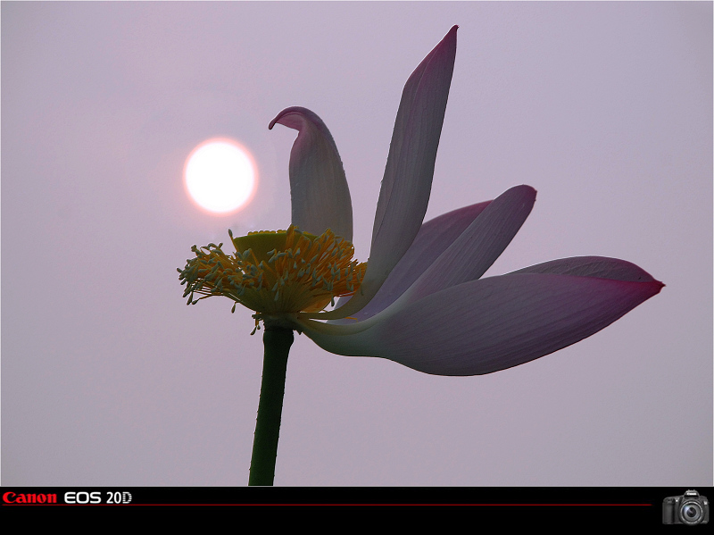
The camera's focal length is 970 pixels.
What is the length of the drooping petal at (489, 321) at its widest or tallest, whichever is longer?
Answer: 11.4 centimetres
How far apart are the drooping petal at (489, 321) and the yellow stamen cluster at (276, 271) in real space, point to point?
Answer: 8.7 centimetres
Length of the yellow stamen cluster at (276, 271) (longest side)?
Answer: 7.1 centimetres
